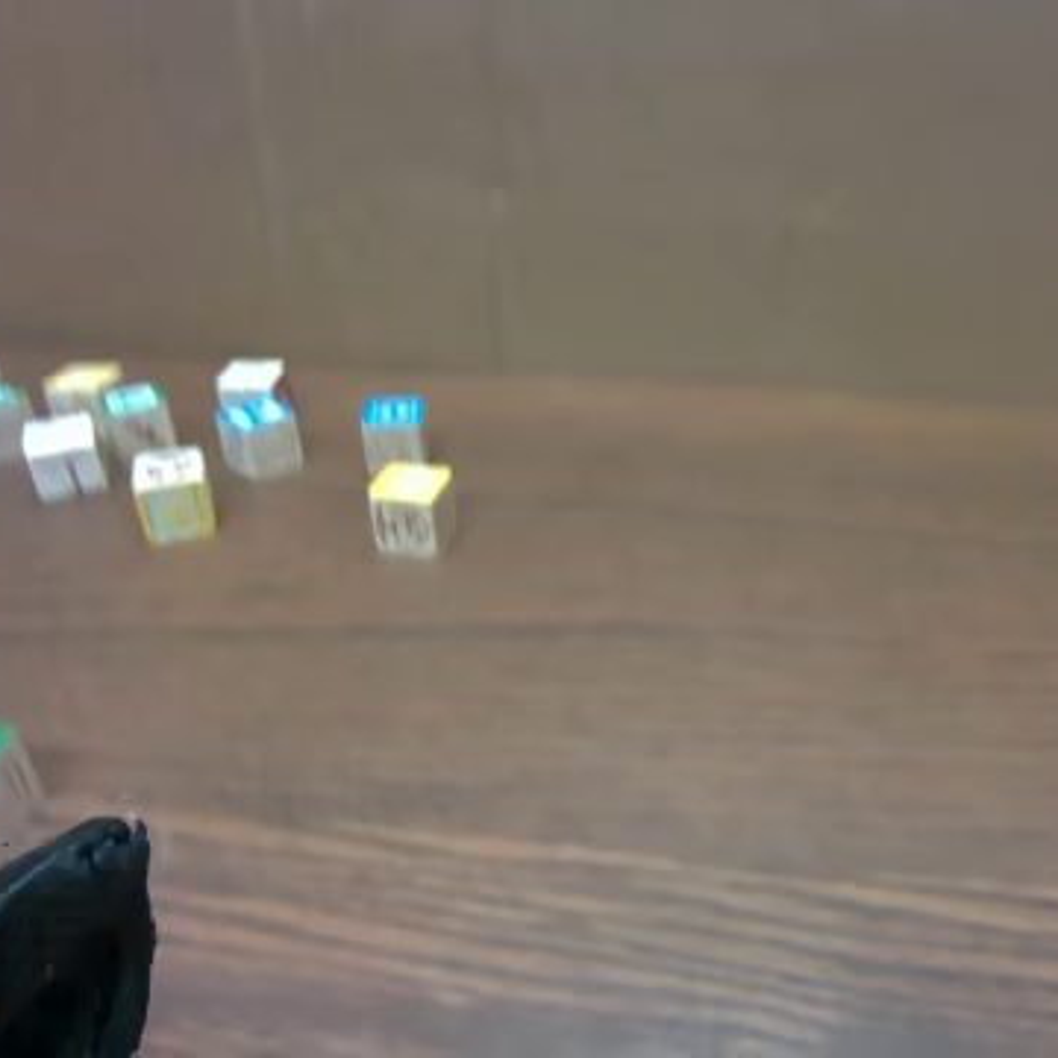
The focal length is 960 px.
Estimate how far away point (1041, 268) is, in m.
0.553
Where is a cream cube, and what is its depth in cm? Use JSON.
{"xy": [57, 439], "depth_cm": 46.6}
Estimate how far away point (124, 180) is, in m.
0.596
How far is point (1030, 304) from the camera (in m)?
0.564
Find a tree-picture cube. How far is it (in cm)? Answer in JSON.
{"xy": [395, 412], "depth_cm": 49.0}
